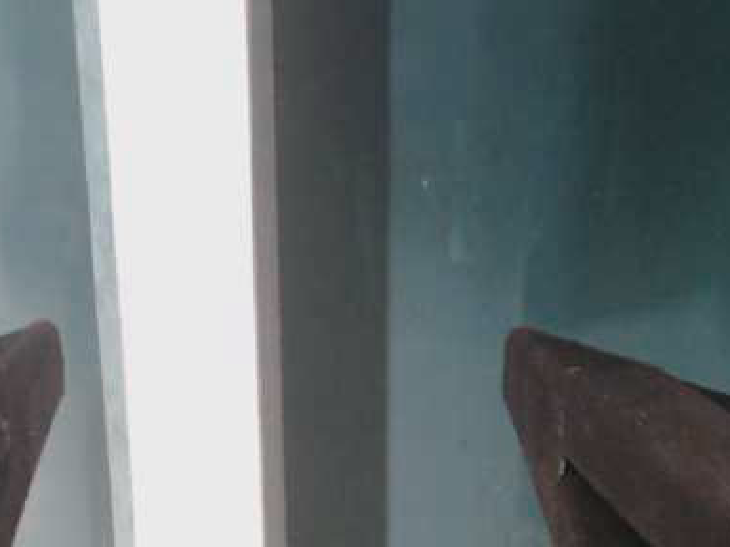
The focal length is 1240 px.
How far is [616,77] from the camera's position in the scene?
166 millimetres

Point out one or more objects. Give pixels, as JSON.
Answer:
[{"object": "board", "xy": [170, 290]}]

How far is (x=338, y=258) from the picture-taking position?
0.172m

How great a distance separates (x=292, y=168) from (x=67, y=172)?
0.031 metres

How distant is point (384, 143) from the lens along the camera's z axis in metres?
0.167

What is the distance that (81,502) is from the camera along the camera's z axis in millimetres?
184

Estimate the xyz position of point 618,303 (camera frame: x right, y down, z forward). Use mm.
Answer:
(35, 4, 174)

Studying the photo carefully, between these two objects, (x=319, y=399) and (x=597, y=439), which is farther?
(x=319, y=399)

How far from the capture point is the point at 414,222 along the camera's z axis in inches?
6.70

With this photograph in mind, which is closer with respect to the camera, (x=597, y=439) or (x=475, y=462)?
(x=597, y=439)

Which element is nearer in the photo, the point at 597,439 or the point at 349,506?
the point at 597,439

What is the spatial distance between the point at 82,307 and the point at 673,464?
98 mm

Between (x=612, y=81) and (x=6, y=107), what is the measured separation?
8.1 cm

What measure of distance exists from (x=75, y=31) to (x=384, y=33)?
0.133 feet

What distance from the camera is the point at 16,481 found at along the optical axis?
0.438 ft

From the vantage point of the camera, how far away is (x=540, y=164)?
169 mm

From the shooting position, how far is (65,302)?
17.3 centimetres

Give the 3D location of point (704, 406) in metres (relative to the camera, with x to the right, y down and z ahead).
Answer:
(0.030, 0.012, 0.112)
